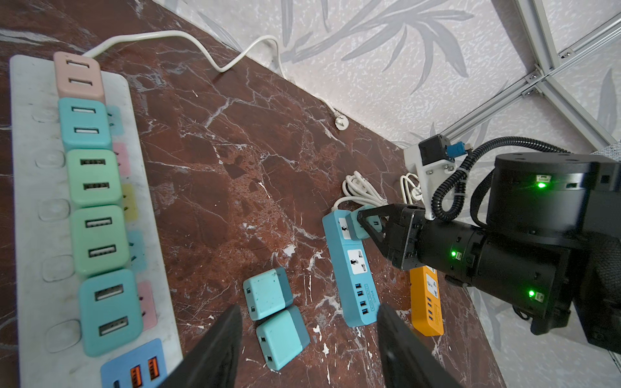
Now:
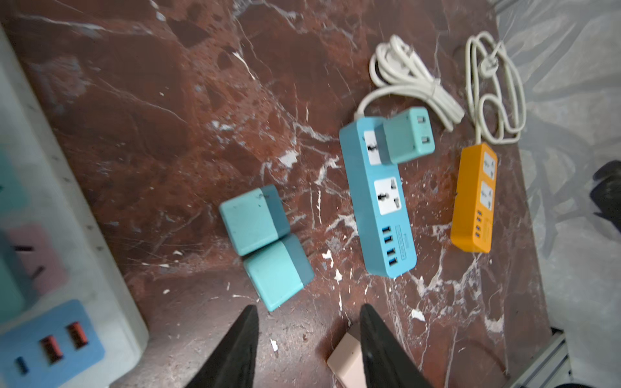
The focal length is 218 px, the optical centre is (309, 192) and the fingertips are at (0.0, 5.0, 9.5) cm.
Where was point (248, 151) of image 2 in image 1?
[263, 243]
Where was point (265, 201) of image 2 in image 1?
[277, 278]
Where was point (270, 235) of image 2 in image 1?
[280, 304]
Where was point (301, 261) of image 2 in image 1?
[301, 327]
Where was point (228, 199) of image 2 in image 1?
[249, 277]
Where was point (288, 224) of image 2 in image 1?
[291, 297]
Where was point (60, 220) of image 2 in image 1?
[160, 281]
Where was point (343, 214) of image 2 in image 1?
[327, 295]
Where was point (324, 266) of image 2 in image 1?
[314, 339]
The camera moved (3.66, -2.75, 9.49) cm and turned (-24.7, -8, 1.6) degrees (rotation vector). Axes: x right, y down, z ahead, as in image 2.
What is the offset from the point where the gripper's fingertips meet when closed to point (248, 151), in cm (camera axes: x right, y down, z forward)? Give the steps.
Match in image 1: (263, 243)
Lens distortion: small
With the camera's turn undone = (263, 243) rotated by (24.7, 8, -1.6) degrees = (295, 148)
Shift in x = 295 - 248 = 47 px
Pixels from centre = 295 - 309 = -14 px
Depth = (focal length * move right - pixels from centre * move ahead) / shift = (218 * 3.66 - (-14) * 9.49) / 47 = (797.88 - (-132.86)) / 47 = 930.74 / 47 = 19.8 cm
Right of the camera: about -5.6 cm
Down from the camera: about -3.5 cm
From the fingertips = (right, down, depth) - fingertips = (-5.6, -3.5, 19.8) - (0.0, 5.0, 9.5) = (-5.6, -8.5, 10.3) cm
Is that point where the fingertips would close? no
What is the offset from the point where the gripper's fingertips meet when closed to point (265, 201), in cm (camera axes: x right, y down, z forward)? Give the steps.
Match in image 1: (277, 278)
Lens distortion: small
With the camera's turn undone = (277, 278) rotated by (24.7, 8, -1.6) degrees = (310, 180)
Shift in x = 310 - 265 = 45 px
Pixels from centre = 310 - 309 = 1 px
Depth = (focal length * move right - pixels from centre * move ahead) / shift = (218 * 3.66 - 1 * 9.49) / 45 = (797.88 - 9.49) / 45 = 788.39 / 45 = 17.5 cm
Right of the camera = (x - centre x) * depth / focal length = (265 - 309) * 17.5 / 218 = -3.5 cm
Down from the camera = (y - centre y) * depth / focal length = (201 - 192) * 17.5 / 218 = 0.7 cm
From the fingertips = (right, down, depth) - fingertips = (-3.5, 0.7, 17.5) - (0.0, 5.0, 9.5) = (-3.5, -4.3, 8.0) cm
Is that point where the fingertips would close? no
